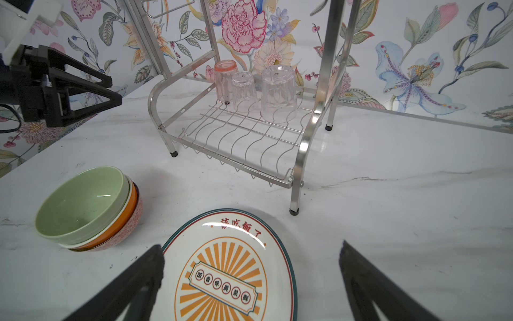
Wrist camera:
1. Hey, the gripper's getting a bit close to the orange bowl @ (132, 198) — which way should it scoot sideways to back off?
right
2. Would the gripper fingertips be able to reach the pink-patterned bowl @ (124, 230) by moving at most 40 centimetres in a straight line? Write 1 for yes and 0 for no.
1
